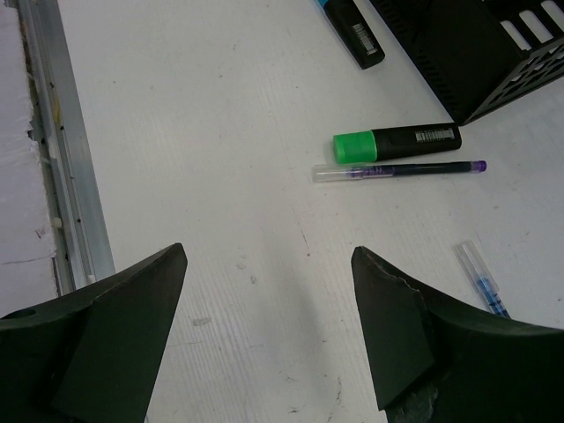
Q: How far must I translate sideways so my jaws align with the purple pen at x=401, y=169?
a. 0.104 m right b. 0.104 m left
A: a
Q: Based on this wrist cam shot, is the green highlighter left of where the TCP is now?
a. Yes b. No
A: b
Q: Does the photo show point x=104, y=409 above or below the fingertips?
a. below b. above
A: a
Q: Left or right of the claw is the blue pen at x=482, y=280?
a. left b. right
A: b
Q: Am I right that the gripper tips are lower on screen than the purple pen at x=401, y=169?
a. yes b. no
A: a
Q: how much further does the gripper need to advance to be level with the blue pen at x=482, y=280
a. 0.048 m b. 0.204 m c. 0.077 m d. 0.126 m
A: a
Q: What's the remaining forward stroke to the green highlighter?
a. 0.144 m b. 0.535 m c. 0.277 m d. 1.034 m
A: a
